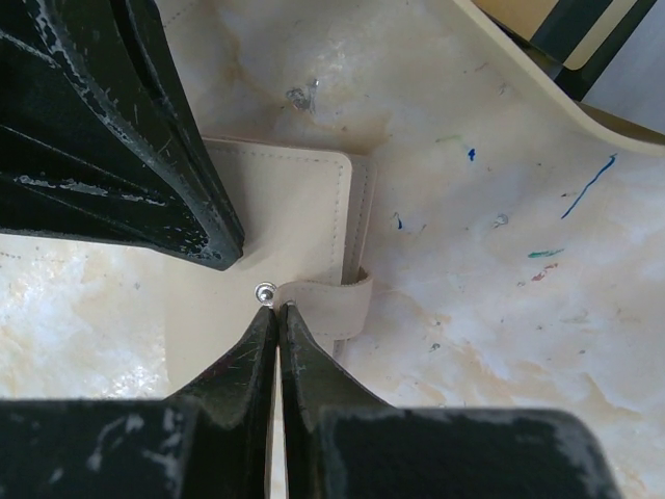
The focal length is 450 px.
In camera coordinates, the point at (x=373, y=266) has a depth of 178 millimetres.
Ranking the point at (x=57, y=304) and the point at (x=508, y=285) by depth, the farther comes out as the point at (x=57, y=304).
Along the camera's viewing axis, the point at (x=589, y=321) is 173 millimetres out.
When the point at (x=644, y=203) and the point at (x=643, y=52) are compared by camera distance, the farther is the point at (x=644, y=203).
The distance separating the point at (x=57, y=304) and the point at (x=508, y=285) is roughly 205 millimetres.
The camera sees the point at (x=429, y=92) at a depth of 154 millimetres.
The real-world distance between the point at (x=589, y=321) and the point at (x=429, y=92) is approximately 102 millimetres.
